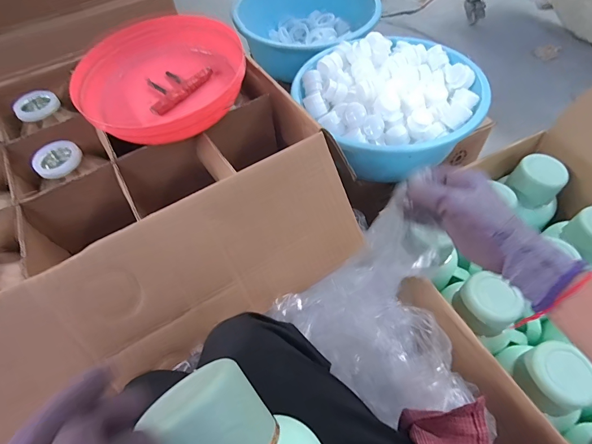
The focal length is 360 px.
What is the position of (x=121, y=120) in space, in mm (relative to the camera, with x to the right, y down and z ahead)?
(-235, -138, 493)

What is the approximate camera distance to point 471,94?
2.167 feet

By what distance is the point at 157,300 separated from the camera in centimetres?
41.0

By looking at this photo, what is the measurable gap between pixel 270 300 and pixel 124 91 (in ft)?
1.153

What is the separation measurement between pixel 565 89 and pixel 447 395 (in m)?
1.347

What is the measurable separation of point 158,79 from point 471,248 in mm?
471

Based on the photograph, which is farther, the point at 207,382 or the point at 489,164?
the point at 489,164

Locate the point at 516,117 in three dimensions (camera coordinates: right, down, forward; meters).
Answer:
(0.843, -0.400, 1.393)

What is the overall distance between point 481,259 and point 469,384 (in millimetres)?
241

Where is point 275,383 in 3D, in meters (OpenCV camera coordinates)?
(-0.019, 0.150, 0.339)

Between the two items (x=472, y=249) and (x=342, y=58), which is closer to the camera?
(x=472, y=249)

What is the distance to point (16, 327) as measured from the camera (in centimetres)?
35.5

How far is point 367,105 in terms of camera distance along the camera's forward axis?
2.212 feet

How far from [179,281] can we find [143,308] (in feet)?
0.156

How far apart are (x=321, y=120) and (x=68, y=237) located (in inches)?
17.32

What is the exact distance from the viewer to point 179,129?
47.2 centimetres

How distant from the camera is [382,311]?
0.563m

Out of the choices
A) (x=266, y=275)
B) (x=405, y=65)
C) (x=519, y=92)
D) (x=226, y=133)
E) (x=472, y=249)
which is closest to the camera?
(x=472, y=249)

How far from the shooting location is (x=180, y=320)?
42.5 centimetres

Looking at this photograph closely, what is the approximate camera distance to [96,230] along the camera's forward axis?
0.544 metres

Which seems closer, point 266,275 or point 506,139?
point 266,275

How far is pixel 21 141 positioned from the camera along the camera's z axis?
497 millimetres

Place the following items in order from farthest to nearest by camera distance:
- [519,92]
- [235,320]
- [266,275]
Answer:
[519,92]
[266,275]
[235,320]
